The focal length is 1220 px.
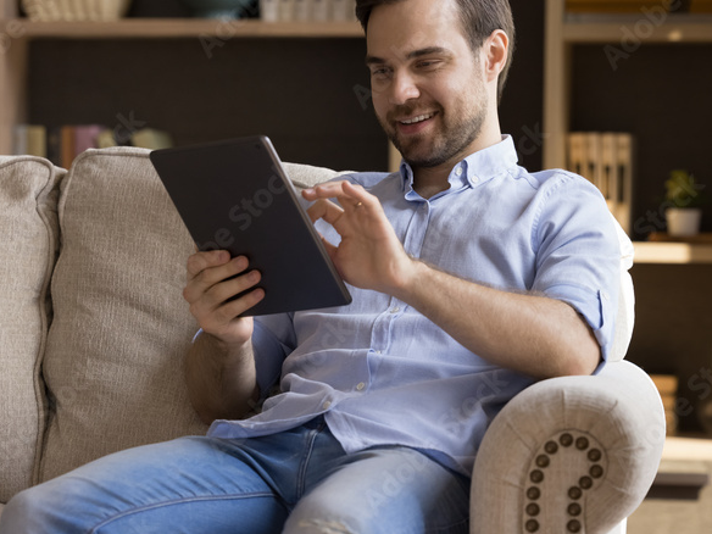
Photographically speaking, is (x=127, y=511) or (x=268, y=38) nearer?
(x=127, y=511)

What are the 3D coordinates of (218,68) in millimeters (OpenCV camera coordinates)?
(-354, -511, 3128)

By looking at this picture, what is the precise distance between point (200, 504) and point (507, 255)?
1.64 feet

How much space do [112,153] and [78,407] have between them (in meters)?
0.42

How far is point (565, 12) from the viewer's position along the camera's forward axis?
2739mm

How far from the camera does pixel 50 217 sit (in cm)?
197

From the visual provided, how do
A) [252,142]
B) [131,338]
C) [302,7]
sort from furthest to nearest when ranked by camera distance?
[302,7] > [131,338] > [252,142]

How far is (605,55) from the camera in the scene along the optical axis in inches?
118

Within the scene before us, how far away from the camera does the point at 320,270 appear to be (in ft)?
4.75

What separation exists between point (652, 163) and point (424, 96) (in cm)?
148

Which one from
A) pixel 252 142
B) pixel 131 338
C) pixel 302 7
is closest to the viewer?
pixel 252 142

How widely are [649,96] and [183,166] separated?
1845 mm

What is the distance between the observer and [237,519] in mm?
1493

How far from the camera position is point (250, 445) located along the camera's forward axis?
5.15 feet

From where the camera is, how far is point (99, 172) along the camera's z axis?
196 centimetres

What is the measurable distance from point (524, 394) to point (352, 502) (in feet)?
0.75

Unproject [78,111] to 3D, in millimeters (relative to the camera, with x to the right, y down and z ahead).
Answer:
(-721, -404, 3154)

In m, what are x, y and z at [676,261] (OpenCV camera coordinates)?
(0.73, -0.01, 2.79)

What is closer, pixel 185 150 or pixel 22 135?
pixel 185 150

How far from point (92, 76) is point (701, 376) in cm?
171

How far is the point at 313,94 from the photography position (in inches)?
123

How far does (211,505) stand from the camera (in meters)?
1.48

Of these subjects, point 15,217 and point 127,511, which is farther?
point 15,217
